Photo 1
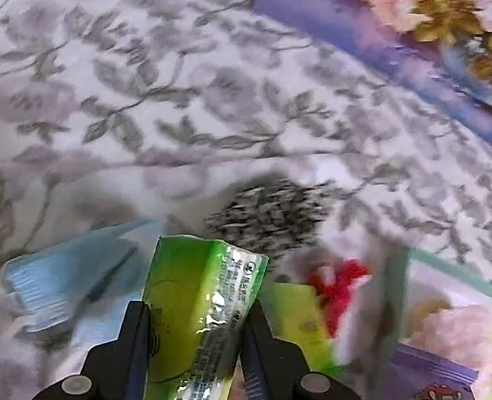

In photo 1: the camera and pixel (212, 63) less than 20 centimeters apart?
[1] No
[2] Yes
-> [1] No
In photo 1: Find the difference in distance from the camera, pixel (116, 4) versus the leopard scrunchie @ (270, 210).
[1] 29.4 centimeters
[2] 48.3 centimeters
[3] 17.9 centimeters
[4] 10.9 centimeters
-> [4] 10.9 centimeters
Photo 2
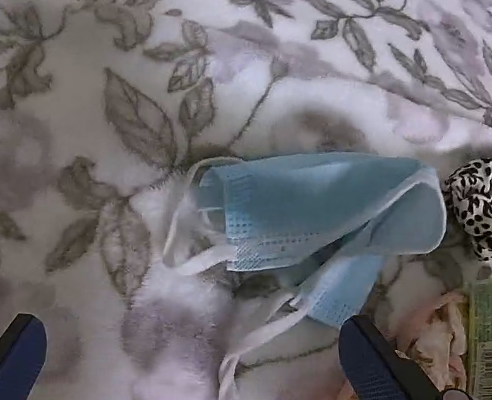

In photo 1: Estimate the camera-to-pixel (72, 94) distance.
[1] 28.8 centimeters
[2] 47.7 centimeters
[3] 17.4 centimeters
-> [1] 28.8 centimeters
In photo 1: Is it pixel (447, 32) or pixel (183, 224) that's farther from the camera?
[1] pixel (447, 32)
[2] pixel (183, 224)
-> [1] pixel (447, 32)
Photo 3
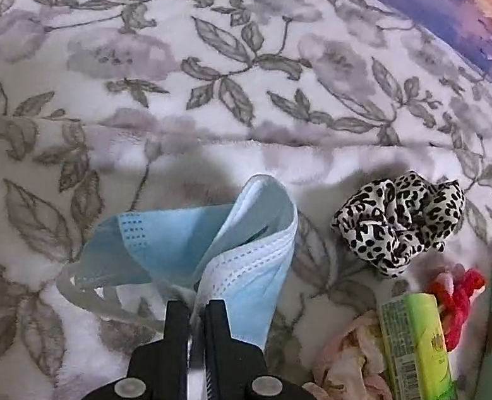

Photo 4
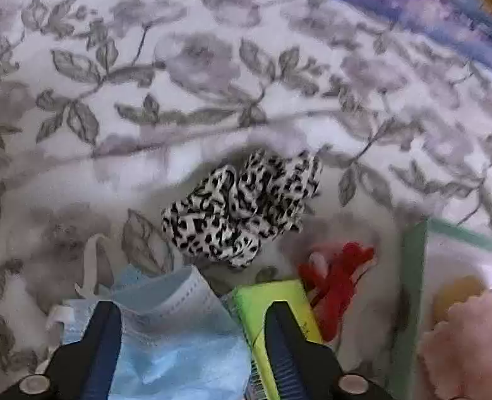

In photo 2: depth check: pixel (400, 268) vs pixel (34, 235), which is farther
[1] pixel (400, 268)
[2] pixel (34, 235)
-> [1] pixel (400, 268)
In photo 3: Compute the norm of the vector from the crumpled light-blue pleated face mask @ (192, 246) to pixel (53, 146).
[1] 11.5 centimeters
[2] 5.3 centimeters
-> [1] 11.5 centimeters
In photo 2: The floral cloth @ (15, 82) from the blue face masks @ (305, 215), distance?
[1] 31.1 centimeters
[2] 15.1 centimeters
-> [2] 15.1 centimeters
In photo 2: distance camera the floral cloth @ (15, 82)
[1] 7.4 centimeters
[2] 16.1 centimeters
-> [2] 16.1 centimeters
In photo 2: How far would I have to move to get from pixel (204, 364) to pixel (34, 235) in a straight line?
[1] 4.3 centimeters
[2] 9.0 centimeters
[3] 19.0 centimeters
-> [2] 9.0 centimeters
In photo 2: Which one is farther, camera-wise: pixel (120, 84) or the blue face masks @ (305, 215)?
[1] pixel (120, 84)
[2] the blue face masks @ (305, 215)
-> [1] pixel (120, 84)
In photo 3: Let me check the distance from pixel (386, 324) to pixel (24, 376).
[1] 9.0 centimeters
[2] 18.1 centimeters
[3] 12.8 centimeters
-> [2] 18.1 centimeters
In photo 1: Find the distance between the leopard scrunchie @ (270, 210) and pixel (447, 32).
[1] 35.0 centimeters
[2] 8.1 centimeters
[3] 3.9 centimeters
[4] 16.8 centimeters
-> [1] 35.0 centimeters
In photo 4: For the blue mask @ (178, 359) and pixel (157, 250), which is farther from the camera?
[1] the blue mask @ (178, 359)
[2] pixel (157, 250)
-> [2] pixel (157, 250)
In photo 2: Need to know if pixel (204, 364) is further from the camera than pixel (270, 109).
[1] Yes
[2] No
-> [2] No
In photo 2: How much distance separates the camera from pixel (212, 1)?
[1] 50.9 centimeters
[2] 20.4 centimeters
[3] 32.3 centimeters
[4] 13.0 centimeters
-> [2] 20.4 centimeters
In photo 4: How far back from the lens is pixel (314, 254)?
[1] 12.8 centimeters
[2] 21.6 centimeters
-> [2] 21.6 centimeters
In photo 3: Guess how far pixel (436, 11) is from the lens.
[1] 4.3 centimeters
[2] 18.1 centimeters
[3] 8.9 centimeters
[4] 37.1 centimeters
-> [4] 37.1 centimeters
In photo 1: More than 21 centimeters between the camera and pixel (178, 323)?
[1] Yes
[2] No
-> [2] No
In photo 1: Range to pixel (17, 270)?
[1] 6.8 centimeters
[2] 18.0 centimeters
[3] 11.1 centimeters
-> [2] 18.0 centimeters
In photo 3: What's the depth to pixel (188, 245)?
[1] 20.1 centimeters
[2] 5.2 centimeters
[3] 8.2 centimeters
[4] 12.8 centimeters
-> [4] 12.8 centimeters
